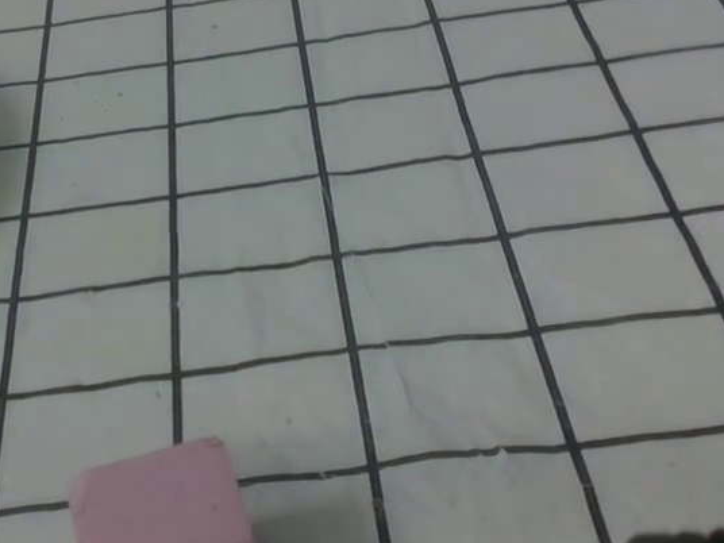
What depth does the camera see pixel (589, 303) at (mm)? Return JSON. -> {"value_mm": 338}
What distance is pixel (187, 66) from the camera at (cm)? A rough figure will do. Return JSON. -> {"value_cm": 44}
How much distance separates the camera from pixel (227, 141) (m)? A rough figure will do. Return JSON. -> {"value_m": 0.41}
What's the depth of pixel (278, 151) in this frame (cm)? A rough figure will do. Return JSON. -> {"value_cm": 40}
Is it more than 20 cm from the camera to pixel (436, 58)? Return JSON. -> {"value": true}
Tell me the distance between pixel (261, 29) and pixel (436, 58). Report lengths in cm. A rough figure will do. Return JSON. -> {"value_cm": 7}
